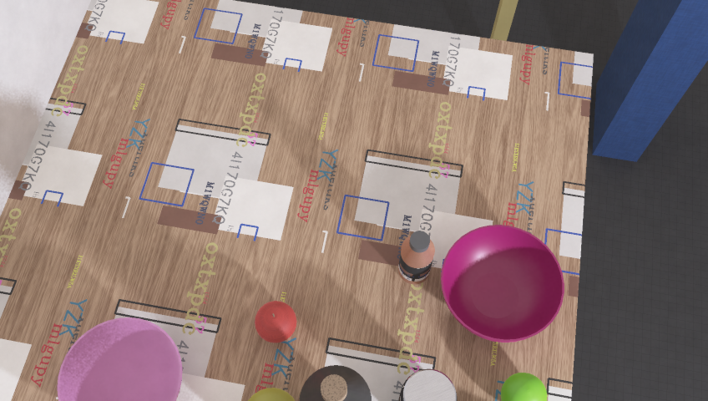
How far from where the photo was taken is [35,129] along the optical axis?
4.451 feet

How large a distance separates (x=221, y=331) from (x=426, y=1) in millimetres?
1737

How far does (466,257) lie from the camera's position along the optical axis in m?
1.229

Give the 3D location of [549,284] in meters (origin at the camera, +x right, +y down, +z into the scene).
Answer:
(0.305, 0.131, 1.196)

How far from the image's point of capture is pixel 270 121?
136.8 centimetres

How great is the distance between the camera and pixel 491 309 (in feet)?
3.987

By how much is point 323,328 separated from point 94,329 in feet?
1.127

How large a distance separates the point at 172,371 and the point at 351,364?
271 mm

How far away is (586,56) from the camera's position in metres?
1.428

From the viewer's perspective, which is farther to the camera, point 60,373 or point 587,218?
point 587,218

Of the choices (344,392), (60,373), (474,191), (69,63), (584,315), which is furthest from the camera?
(584,315)

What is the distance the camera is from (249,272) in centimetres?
124.6

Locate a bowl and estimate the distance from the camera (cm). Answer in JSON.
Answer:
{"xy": [502, 283], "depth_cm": 123.4}

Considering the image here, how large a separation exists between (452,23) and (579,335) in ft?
3.645

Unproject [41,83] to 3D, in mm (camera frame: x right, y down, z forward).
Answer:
(-550, -206, 1350)

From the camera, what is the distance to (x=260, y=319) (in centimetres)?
115.8

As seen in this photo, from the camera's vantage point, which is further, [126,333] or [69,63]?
[69,63]

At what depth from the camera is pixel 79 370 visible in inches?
45.05
